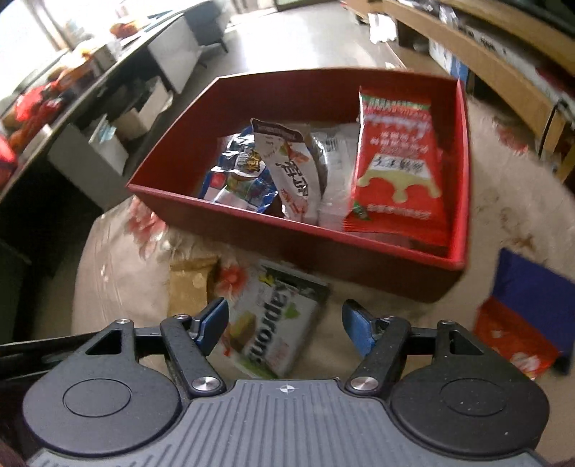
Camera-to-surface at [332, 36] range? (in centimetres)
109.8 centimeters

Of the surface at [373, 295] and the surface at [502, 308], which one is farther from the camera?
the surface at [373, 295]

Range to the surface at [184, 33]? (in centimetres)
99.4 centimeters

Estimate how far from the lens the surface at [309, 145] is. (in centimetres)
22.7 centimeters

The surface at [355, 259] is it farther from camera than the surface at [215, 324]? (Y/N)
Y

